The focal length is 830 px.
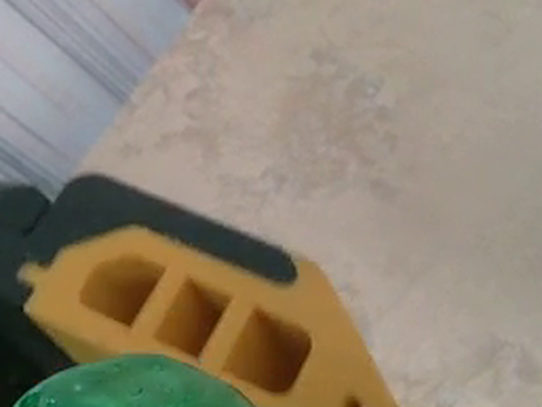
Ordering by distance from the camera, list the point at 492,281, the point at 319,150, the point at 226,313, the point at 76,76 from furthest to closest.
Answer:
the point at 76,76 → the point at 319,150 → the point at 492,281 → the point at 226,313

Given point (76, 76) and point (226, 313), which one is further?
point (76, 76)

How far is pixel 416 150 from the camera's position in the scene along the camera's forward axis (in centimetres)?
48.7

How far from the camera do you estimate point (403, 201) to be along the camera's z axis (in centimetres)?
47.4

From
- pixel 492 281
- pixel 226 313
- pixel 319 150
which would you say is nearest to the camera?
pixel 226 313

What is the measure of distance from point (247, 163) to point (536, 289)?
0.218m

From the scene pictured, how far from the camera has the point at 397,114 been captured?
50.9 centimetres

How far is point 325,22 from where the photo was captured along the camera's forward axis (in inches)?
23.14

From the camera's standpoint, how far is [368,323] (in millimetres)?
445

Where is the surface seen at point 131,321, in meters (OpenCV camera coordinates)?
(-0.021, 0.018, 0.122)

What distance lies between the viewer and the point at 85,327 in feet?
0.373

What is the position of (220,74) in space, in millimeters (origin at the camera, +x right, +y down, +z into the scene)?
(-39, -95, 627)

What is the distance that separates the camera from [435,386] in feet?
1.333

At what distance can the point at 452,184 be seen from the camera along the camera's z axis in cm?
46.2

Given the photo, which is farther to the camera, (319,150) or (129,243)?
(319,150)

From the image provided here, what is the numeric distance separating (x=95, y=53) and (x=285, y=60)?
21.0 centimetres

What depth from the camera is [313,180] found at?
1.707 ft

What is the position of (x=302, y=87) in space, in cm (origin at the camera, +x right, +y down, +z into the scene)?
(1.9, -7.7, 56.7)

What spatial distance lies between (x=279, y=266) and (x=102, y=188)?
1.21 inches

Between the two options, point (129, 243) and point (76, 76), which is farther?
point (76, 76)

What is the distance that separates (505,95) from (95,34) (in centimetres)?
37.9

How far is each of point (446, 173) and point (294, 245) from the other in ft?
0.316

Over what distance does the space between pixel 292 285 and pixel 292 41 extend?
1.634 feet
